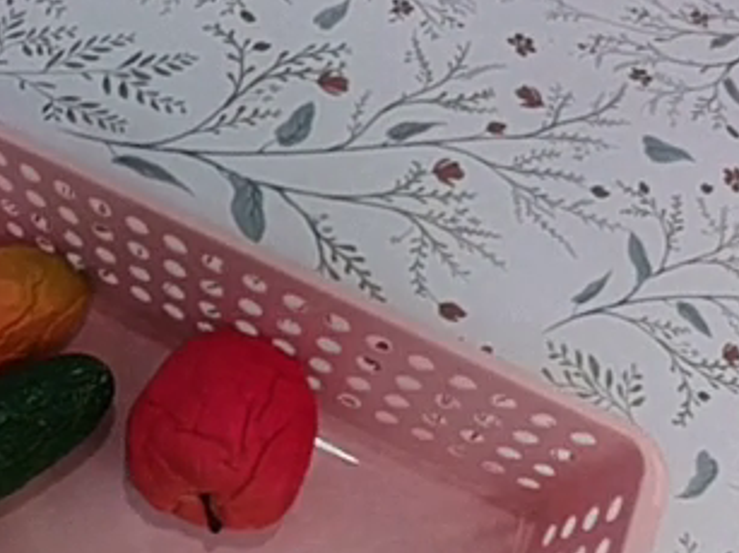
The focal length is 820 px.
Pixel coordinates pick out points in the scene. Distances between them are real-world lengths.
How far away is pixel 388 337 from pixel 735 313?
21.8 cm

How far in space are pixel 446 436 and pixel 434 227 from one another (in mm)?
114

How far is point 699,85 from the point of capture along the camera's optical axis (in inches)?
18.11

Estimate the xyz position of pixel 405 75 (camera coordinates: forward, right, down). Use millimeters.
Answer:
(416, 20, -103)

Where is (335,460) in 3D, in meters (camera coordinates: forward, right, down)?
(0.309, -0.012, 0.070)

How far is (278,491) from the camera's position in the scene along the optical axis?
0.255m

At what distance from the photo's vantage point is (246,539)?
0.942 ft

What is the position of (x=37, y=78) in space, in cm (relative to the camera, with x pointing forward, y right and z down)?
(37.3, -16.3, -9.8)

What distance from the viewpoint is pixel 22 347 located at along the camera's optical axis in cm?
27.7

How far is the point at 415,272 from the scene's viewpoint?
0.360 metres

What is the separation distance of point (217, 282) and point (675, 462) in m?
0.213

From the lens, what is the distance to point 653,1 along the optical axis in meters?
0.492

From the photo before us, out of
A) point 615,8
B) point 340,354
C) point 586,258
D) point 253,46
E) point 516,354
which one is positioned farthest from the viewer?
point 615,8

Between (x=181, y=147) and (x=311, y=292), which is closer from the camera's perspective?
(x=311, y=292)

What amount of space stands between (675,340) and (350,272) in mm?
157

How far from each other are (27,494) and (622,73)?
378 millimetres

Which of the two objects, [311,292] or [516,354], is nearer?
[311,292]

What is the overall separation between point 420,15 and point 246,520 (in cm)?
29.6

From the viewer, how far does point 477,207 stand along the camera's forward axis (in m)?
0.383

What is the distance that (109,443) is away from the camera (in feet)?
0.960

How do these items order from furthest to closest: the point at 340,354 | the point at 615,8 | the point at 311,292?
the point at 615,8 > the point at 340,354 > the point at 311,292

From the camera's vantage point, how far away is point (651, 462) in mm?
244

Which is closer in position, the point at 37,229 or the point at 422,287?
the point at 37,229
